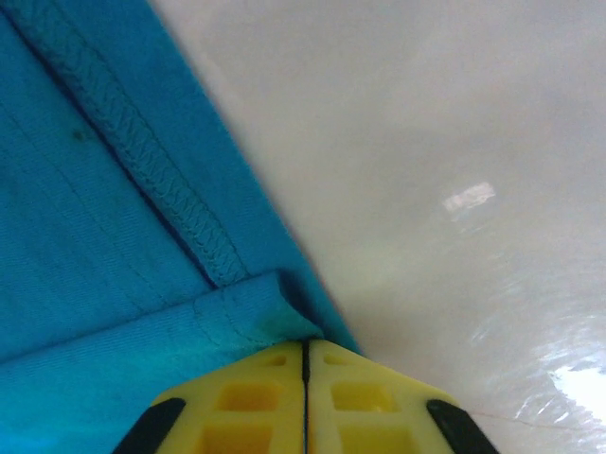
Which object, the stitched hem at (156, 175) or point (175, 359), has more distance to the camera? point (175, 359)
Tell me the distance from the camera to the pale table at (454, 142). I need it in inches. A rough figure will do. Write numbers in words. three inches
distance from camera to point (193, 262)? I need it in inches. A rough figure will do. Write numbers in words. three inches
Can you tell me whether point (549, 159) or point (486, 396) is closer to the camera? point (549, 159)
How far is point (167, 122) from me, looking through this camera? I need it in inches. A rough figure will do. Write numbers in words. three inches
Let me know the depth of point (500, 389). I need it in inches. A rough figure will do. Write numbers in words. four inches
